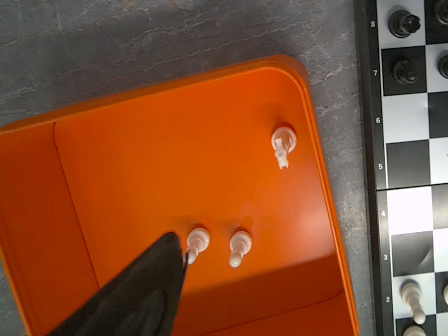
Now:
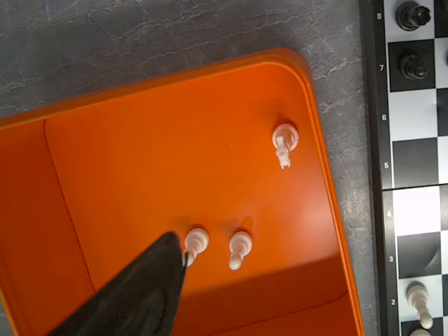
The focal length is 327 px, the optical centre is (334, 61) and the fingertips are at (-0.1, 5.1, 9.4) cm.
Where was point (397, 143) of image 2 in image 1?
[391, 145]
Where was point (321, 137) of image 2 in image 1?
[318, 140]
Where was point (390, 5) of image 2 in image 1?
[383, 14]
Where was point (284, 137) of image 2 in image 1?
[283, 139]
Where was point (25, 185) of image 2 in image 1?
[35, 185]
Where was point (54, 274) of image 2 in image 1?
[61, 272]
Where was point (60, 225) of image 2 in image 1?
[67, 225]
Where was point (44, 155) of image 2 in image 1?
[53, 156]
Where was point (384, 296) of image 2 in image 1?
[379, 294]
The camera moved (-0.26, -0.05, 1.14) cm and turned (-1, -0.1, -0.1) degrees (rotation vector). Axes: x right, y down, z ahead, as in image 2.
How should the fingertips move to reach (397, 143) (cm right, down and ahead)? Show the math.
Same point in image 1: (391, 145)
Lens distortion: small
Corrected for the turn = (391, 145) rotated by (1, 0.1, 0.1) degrees = (391, 139)
Parallax in x = 391 − 397 = -6 px, too small to triangulate
Depth by eye ≈ 22.3 cm
Right of the camera ≈ 4.3 cm
Down from the camera ≈ 5.2 cm
Offset = (right, down, depth) − fingertips = (4.3, 5.2, 22.3) − (-0.1, 5.1, 9.4) = (4.4, 0.1, 12.9) cm
Would closing now pinch that exact spot? no
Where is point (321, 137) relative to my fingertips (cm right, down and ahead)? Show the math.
Same point in image 1: (318, 140)
Lens distortion: small
Corrected for the turn = (318, 140) rotated by (1, 0.1, 0.1) degrees = (319, 134)
Parallax in y = 134 − 137 = -3 px, too small to triangulate
Depth by eye ≈ 18.0 cm
Right of the camera ≈ -0.7 cm
Down from the camera ≈ 3.9 cm
Offset = (right, down, depth) − fingertips = (-0.7, 3.9, 18.0) − (-0.1, 5.1, 9.4) = (-0.6, -1.2, 8.6) cm
Would closing now pinch that exact spot? no
